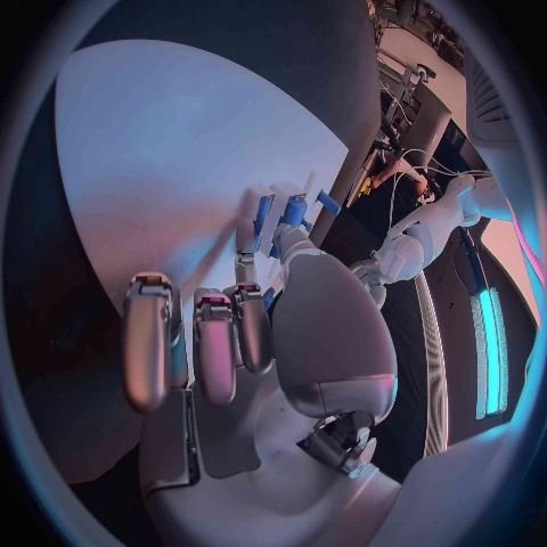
What depth would a depth sensor at the camera report for pixel (x=262, y=262)? Answer: Approx. 230 mm
What depth would a depth sensor at the camera report for pixel (x=268, y=163)? Answer: Approx. 112 mm
What depth would a depth sensor at the camera report for pixel (x=205, y=162)? Answer: Approx. 72 mm
What depth would a depth sensor at the camera report for pixel (x=230, y=241)? Answer: Approx. 132 mm
What depth would a depth sensor at the camera report for pixel (x=389, y=132)? Answer: Approx. 476 mm
What depth would a depth sensor at the camera report for pixel (x=256, y=215)? Answer: Approx. 120 mm
